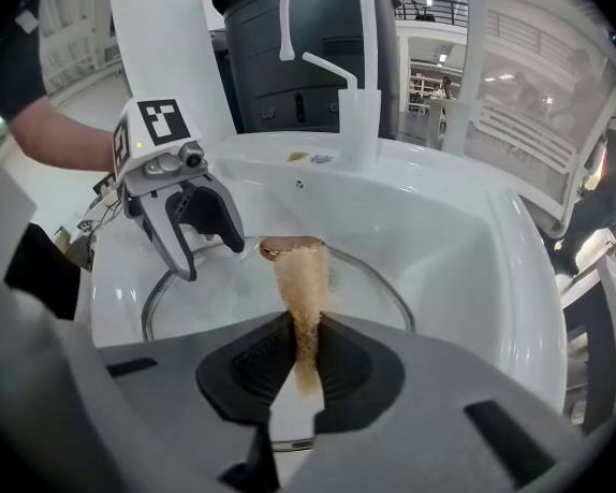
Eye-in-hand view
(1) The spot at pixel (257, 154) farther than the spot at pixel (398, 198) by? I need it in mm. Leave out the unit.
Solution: 129
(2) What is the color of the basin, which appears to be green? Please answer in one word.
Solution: White.
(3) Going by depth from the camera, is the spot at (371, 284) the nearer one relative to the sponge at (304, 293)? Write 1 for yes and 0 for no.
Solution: 0
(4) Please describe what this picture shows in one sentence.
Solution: A gripper with black fingertips holds a tan, sponge-like item over a glossy white sink containing a clear, round dish or lid, while a second gripper bearing black-and-white square markers reaches in from the left beside a person's arm.
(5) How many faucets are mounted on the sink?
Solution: There is one faucet mounted on the sink.
